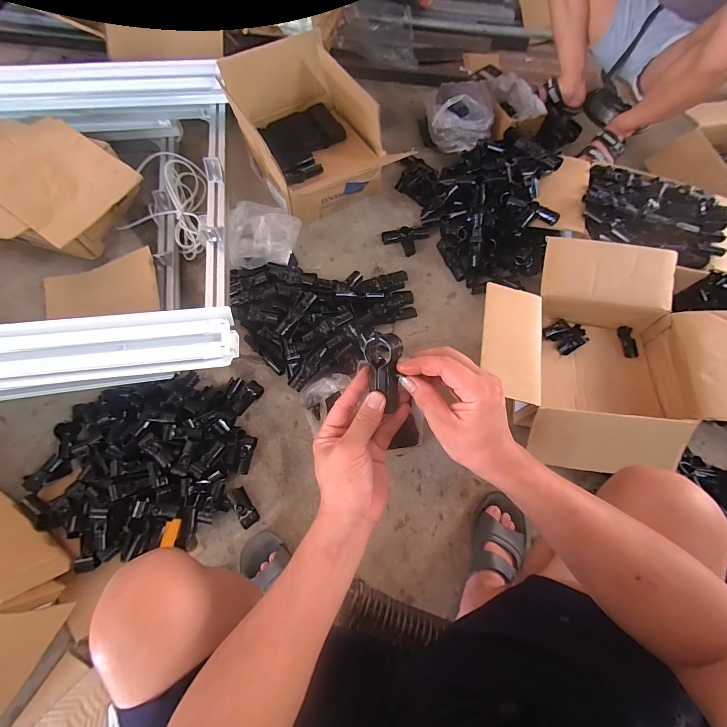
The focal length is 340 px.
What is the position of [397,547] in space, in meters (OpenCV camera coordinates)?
(0.072, 0.389, 0.719)

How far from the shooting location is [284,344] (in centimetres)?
80.9

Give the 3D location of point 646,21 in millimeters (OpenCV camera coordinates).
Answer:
(890, -1079, 1074)

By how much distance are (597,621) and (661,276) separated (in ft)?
2.511

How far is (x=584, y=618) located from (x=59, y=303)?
1211mm

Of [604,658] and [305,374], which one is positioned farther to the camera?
[305,374]

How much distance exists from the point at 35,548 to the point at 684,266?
5.177ft

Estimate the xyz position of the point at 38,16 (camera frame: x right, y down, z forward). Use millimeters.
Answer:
(-1189, -1271, 1247)

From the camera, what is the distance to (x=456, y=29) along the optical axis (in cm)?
142.4

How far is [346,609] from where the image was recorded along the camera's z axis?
512 millimetres

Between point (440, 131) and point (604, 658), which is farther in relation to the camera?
point (440, 131)

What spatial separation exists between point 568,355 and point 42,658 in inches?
49.28

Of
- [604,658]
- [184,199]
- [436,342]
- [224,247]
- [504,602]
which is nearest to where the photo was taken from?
[604,658]

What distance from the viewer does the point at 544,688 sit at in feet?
1.207

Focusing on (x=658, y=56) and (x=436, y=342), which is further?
(x=658, y=56)

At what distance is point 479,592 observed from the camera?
612 millimetres

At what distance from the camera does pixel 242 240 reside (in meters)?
0.882

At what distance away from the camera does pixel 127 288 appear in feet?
2.794

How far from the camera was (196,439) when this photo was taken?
2.349ft

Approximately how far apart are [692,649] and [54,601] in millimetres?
973

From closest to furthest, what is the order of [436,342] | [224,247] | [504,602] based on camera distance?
1. [504,602]
2. [224,247]
3. [436,342]

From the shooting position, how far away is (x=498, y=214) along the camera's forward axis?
2.981ft

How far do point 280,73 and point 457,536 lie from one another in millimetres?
1288
